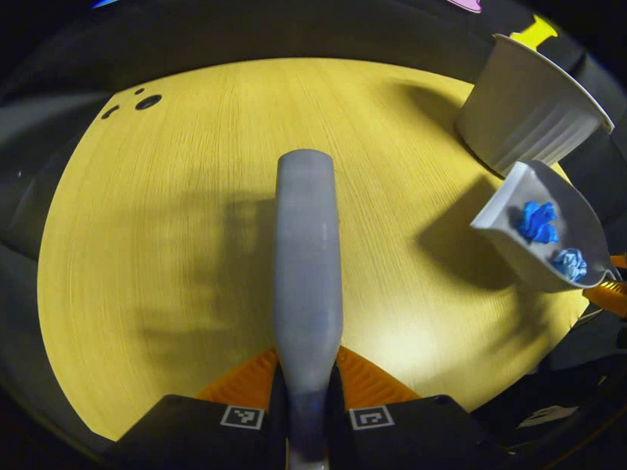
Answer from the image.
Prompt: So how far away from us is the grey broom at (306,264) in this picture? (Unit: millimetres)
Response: I'd estimate 106mm.

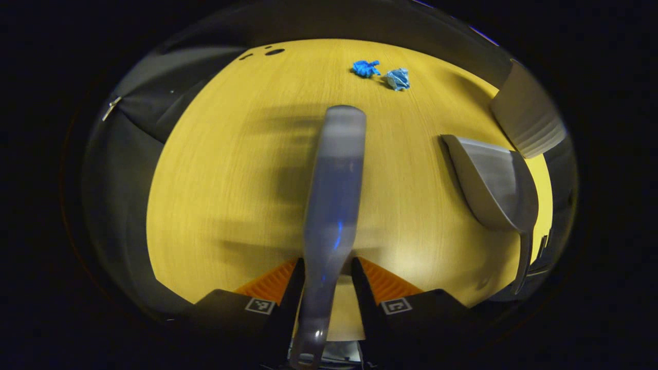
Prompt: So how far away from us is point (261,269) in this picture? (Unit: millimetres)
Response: I'd estimate 138mm.

